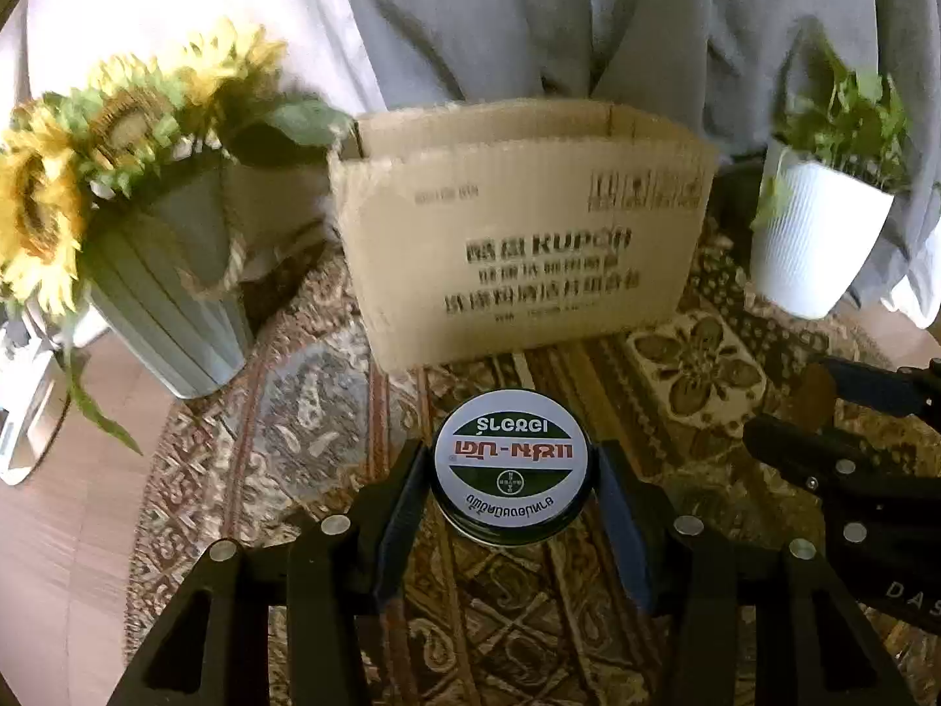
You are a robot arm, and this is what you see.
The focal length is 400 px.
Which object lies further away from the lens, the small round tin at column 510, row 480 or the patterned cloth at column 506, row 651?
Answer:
the patterned cloth
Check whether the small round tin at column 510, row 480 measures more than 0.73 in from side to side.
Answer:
yes
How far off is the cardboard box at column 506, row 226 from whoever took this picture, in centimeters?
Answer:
21.1 cm
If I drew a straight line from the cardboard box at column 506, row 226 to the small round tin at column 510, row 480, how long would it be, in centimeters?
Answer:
14.7 cm
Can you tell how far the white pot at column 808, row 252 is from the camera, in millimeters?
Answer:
277 mm
